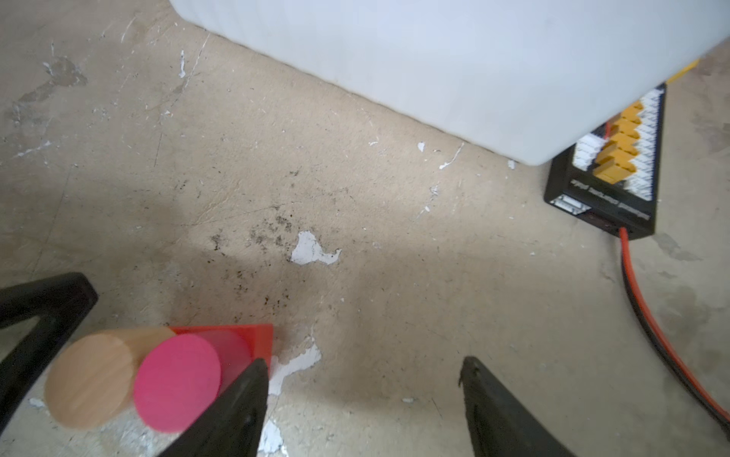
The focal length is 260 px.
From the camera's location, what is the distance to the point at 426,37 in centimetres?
13.6

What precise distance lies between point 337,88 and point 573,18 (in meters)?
0.150

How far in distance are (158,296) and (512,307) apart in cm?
22.0

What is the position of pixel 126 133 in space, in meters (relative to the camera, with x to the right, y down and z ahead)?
(-0.167, -0.061, 0.180)

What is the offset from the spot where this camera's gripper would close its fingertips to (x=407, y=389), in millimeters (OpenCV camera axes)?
(26, 38, 55)

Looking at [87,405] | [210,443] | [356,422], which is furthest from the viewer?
[356,422]

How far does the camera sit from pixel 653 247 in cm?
18.8

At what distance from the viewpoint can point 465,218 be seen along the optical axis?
7.19 inches

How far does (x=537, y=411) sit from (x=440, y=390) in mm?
58

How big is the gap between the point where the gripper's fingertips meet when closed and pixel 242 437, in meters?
0.041

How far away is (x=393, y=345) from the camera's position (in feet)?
0.509

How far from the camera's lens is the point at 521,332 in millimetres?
163

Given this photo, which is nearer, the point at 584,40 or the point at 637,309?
the point at 584,40

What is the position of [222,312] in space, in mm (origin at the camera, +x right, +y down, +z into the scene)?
(-84, 48, 153)

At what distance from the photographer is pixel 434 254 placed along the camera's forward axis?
0.568 feet

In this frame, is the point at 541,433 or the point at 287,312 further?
the point at 287,312

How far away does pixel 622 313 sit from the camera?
0.564 feet

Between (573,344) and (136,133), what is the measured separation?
12.75 inches

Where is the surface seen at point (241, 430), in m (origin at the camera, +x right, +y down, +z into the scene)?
(-0.037, 0.057, 0.076)

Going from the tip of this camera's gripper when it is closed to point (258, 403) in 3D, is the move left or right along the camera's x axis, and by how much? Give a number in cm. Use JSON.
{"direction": "left", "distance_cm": 3.4}

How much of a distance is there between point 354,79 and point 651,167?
22.6cm

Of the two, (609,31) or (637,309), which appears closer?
(609,31)

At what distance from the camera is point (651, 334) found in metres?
0.165

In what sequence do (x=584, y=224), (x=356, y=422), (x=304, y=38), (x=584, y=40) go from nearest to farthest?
(x=584, y=40) → (x=356, y=422) → (x=304, y=38) → (x=584, y=224)

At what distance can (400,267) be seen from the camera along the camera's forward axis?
0.554 feet

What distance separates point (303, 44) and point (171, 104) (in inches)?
4.24

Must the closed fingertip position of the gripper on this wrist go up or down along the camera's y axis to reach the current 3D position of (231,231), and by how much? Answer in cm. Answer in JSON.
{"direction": "up", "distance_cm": 4.7}
